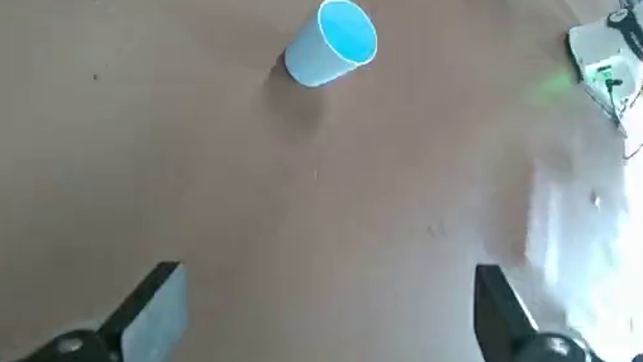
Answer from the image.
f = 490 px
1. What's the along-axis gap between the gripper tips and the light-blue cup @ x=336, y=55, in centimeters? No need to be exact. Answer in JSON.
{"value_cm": 34}
